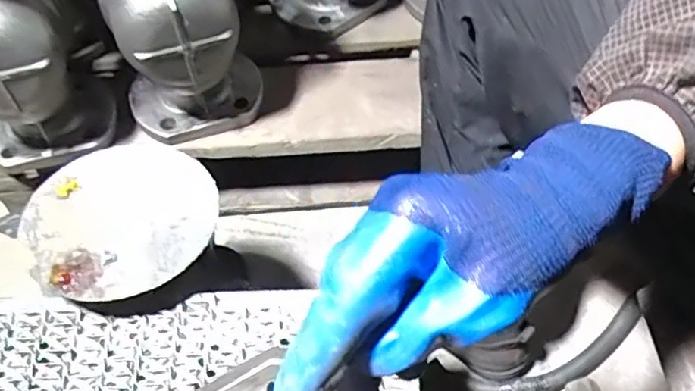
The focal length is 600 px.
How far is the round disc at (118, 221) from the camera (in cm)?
52.4
